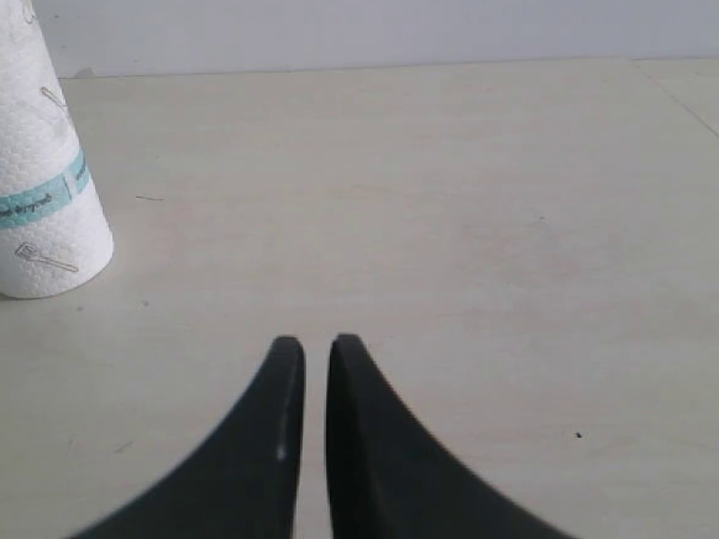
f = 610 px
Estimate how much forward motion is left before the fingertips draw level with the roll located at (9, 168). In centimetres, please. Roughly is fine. 22 centimetres
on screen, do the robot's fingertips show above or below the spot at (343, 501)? above
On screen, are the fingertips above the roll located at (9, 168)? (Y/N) N
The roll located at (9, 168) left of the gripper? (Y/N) Y
